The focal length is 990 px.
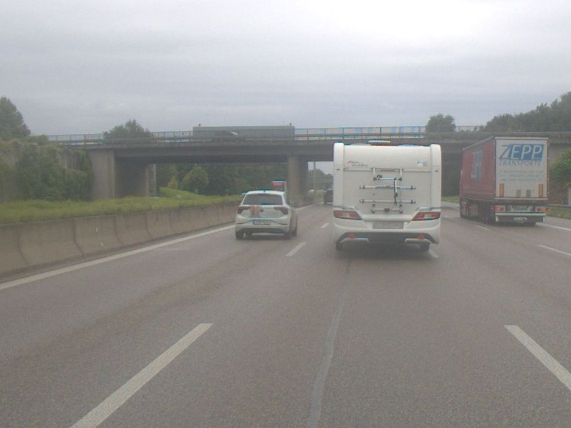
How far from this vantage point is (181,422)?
21.9 ft

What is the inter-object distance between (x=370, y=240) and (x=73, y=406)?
46.8ft

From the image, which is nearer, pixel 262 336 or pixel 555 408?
pixel 555 408

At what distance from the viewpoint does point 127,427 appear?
6574 mm

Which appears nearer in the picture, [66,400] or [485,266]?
[66,400]

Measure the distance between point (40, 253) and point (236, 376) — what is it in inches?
477

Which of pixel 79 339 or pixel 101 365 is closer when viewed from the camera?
pixel 101 365

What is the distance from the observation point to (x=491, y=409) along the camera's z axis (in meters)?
6.92

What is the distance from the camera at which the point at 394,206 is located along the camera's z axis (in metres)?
21.0

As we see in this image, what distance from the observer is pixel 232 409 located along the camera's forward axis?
23.5 feet

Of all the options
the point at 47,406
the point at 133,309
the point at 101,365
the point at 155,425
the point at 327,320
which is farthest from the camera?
the point at 133,309

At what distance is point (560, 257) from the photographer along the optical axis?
23.4m

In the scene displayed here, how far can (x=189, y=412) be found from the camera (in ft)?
22.9

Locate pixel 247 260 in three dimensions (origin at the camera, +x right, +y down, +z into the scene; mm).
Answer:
(-825, 969, 21930)

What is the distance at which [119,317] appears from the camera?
12.1 metres

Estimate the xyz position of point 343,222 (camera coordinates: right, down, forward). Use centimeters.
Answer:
(122, 17, 2101)

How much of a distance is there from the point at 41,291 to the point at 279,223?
14.2 meters

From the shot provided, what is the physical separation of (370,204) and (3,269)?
24.9ft

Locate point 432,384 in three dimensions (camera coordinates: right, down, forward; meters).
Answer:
(1.17, 1.30, 7.88)

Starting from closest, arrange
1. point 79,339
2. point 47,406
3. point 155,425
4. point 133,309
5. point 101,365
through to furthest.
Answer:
point 155,425 < point 47,406 < point 101,365 < point 79,339 < point 133,309

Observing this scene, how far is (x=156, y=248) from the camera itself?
85.6 feet

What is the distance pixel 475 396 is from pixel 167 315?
5724 millimetres

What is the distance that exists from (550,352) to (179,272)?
10.3 metres
